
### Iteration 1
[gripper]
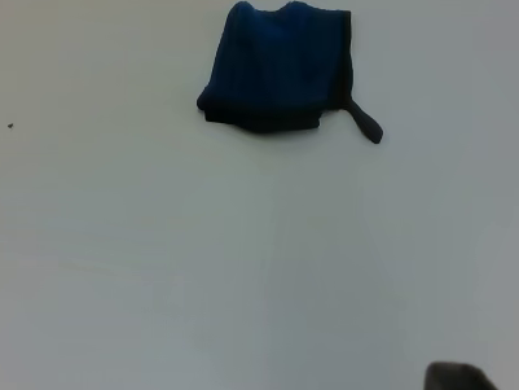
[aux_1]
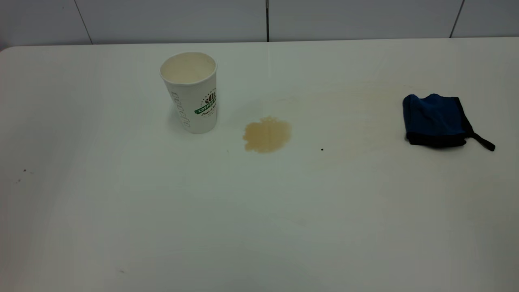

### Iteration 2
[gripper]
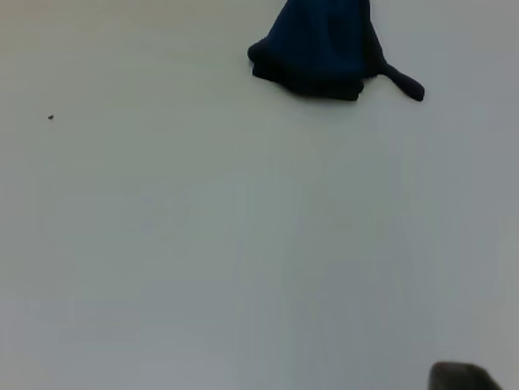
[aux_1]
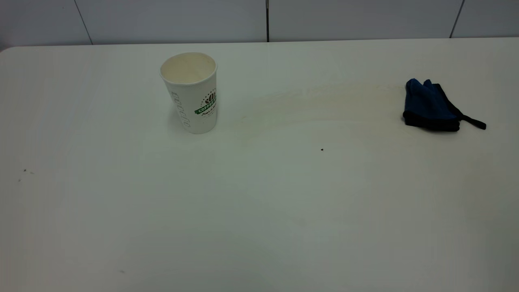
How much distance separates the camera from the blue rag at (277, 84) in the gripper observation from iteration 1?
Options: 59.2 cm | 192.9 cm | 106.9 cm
59.2 cm
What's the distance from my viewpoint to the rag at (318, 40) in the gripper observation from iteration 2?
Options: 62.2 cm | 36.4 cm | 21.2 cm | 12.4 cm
62.2 cm
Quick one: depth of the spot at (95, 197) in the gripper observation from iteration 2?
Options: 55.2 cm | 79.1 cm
55.2 cm
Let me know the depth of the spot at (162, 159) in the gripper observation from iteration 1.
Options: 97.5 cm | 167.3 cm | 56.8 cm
56.8 cm
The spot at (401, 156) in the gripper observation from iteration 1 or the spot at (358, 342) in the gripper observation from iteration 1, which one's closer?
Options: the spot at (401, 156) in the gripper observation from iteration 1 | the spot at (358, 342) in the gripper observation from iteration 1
the spot at (358, 342) in the gripper observation from iteration 1
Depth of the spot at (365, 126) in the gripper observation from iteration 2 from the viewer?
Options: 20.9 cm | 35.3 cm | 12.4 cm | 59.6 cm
59.6 cm
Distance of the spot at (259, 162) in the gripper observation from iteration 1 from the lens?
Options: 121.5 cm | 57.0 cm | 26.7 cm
57.0 cm
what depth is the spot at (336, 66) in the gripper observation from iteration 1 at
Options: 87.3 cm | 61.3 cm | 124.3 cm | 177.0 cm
61.3 cm
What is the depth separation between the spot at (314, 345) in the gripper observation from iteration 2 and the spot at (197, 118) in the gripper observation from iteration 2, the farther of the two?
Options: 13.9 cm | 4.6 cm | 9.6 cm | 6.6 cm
9.6 cm
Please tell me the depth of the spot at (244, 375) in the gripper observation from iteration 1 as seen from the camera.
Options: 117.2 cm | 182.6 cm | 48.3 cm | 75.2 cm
48.3 cm
